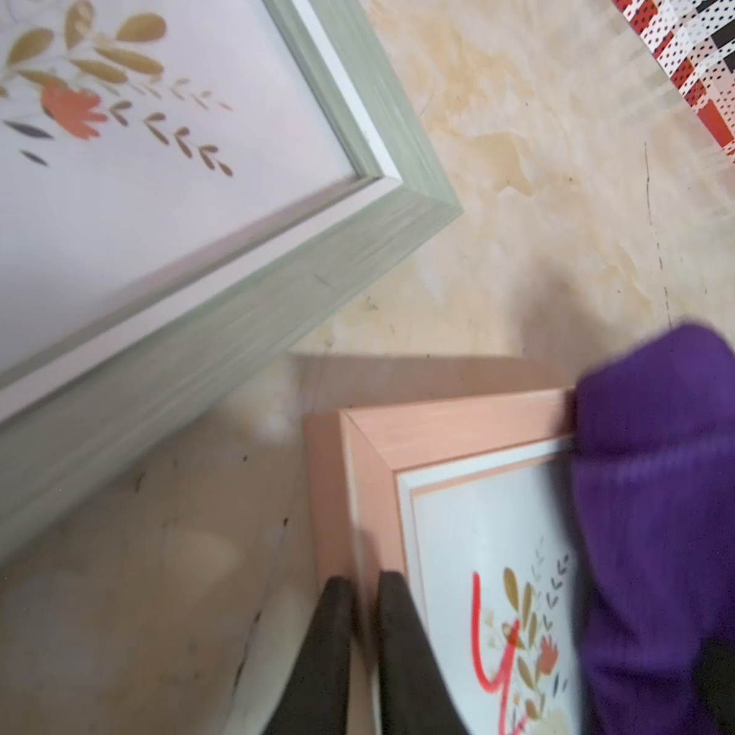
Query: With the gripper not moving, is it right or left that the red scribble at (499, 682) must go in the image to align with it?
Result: left
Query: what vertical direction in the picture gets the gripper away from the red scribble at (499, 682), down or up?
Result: up
